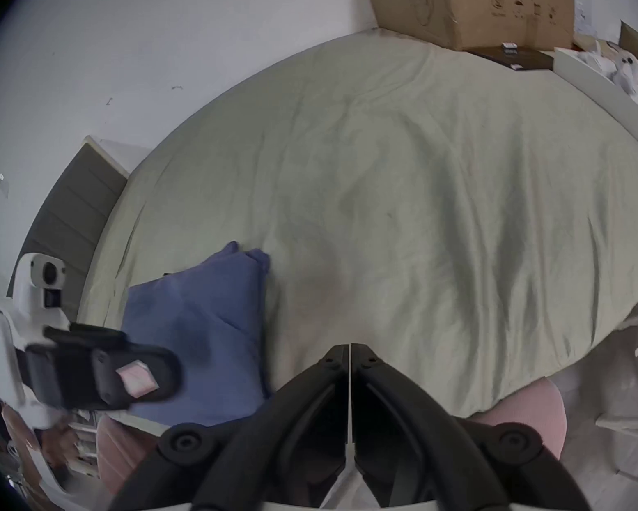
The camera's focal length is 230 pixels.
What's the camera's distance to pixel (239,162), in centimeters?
About 38.1 centimeters

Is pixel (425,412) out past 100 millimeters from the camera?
No

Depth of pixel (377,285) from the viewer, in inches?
About 7.4 inches

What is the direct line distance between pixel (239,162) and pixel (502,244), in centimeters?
About 40.4 centimeters

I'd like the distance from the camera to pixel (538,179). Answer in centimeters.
About 15.9 centimeters

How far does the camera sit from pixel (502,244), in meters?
About 0.156 meters

